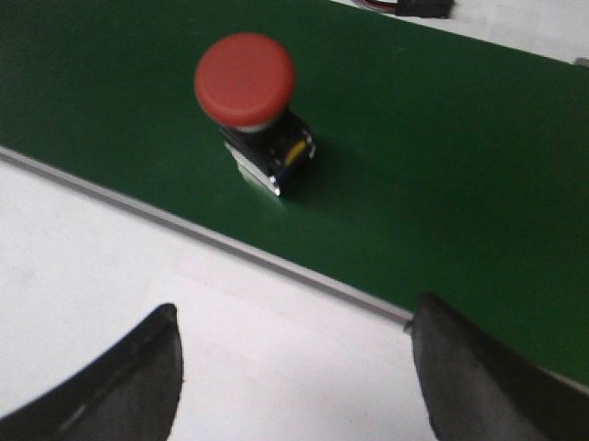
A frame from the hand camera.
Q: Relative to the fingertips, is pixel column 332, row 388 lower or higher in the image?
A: Lower
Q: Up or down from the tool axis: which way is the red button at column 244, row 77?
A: Up
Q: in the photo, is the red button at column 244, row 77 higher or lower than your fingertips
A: Higher
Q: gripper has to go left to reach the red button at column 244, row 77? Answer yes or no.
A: Yes
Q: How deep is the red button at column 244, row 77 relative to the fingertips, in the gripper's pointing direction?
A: About 0.07 m
